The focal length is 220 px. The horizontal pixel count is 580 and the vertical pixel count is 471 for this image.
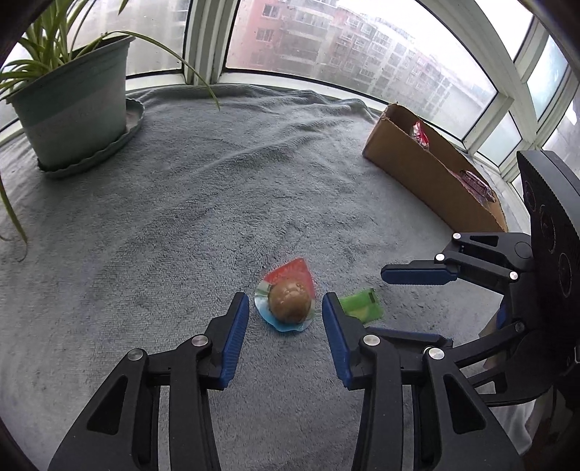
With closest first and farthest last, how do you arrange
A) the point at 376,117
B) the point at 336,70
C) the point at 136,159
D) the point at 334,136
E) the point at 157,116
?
the point at 136,159
the point at 157,116
the point at 334,136
the point at 336,70
the point at 376,117

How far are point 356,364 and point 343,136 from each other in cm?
29.5

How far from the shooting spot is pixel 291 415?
0.334 ft

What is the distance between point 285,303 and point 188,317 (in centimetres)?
5.9

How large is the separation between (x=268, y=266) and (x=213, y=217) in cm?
5.5

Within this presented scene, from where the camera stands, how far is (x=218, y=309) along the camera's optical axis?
0.414 ft

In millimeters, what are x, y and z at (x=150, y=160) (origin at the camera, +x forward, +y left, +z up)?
(171, 127, 75)

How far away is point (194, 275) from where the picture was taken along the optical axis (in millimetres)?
133

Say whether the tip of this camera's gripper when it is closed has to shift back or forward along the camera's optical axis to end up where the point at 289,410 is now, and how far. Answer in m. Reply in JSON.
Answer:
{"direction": "back", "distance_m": 0.027}

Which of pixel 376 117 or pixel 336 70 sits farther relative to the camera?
pixel 376 117

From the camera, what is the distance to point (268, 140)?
0.746 ft

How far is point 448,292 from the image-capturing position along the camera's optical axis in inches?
7.31

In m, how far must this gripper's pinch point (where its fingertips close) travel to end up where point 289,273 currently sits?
0.018

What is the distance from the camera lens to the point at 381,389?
0.166 feet

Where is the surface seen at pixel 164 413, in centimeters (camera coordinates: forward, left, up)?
(8.3, 6.8, -9.7)

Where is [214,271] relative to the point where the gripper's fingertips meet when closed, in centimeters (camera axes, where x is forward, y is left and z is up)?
(0.7, 4.6, 1.5)

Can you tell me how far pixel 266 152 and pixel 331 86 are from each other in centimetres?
28.8

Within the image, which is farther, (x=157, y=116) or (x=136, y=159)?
(x=157, y=116)

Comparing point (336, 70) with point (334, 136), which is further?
point (336, 70)

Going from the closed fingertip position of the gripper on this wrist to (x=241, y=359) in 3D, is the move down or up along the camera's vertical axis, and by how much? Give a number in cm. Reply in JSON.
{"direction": "down", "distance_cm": 3.4}

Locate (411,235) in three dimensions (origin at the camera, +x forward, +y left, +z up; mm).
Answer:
(211, -134, 6)

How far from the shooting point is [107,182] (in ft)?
0.479

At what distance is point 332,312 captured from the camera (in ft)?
0.317

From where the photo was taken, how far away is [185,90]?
0.238 meters

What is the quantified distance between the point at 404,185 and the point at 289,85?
0.824 ft

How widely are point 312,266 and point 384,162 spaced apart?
0.609 ft

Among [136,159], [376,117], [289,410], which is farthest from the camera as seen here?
[376,117]
